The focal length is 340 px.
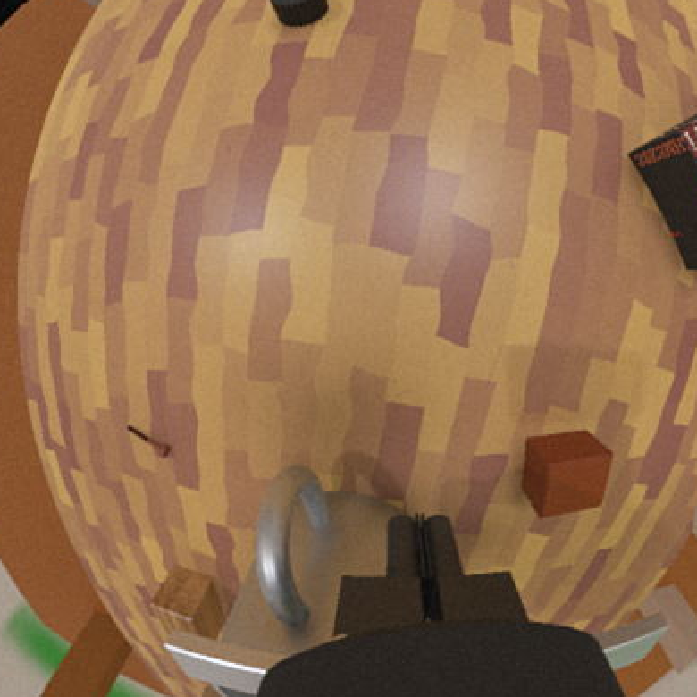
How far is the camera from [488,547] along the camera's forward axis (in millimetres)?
146

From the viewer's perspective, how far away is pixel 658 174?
3.61 inches

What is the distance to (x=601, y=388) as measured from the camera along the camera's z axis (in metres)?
0.12

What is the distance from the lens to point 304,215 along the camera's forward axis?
0.423 feet

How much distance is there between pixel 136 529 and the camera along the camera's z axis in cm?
17.4

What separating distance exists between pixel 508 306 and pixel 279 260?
9.4cm

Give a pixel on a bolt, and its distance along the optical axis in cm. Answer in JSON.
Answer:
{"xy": [163, 447], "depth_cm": 15.0}

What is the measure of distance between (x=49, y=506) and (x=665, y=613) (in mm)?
4127

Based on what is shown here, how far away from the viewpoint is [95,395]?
0.516 ft

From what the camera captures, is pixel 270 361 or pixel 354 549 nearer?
pixel 354 549

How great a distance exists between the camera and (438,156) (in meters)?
0.12

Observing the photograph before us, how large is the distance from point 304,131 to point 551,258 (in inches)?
4.51

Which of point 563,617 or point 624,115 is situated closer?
point 624,115

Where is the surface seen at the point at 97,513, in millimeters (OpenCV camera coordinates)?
(-188, 107, 178)

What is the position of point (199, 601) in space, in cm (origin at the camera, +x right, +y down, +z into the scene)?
(-9.8, 14.6, 15.0)

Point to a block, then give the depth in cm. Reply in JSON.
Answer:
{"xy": [565, 472], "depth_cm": 10.6}

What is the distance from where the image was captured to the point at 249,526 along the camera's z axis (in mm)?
159

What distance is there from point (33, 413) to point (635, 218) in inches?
15.02
